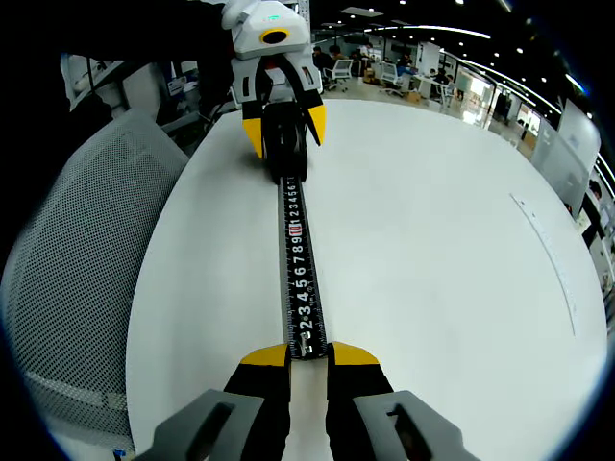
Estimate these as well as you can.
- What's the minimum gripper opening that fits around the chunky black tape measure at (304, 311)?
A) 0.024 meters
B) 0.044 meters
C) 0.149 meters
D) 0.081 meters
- A
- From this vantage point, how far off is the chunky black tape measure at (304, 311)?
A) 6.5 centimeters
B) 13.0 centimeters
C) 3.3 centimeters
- B
